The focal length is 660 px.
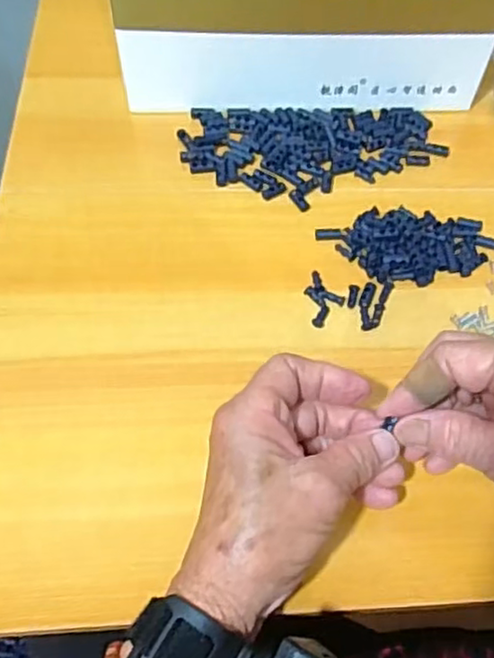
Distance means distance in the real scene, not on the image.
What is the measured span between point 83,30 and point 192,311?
310 millimetres

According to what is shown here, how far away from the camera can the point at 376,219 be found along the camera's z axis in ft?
1.555

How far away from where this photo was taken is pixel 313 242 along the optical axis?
0.468 meters

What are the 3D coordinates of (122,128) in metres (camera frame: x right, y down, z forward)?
(-0.096, -0.156, 0.525)

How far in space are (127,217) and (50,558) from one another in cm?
24.0

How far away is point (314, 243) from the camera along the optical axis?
46.8 cm

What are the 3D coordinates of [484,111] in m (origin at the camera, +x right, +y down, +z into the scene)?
(0.203, -0.185, 0.553)

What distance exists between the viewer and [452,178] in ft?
1.678

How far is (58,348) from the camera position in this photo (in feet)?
1.378

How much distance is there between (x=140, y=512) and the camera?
36.1 centimetres

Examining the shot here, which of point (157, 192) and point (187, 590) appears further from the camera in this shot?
point (157, 192)

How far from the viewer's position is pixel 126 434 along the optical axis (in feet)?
1.261

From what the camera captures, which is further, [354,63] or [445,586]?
[354,63]

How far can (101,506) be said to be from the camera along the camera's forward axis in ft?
1.186

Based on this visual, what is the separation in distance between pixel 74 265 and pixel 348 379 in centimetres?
21.3

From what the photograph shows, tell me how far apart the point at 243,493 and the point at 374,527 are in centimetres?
10.2

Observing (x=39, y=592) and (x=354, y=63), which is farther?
(x=354, y=63)

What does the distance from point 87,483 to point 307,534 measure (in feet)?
0.460

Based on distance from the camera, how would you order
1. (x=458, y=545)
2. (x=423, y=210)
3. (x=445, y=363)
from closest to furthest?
(x=445, y=363) < (x=458, y=545) < (x=423, y=210)

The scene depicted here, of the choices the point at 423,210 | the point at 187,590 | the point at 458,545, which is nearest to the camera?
the point at 187,590

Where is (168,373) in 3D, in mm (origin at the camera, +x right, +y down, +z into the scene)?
(-48, 28, 412)

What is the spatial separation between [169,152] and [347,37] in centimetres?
16.2

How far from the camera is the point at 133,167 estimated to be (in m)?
0.504
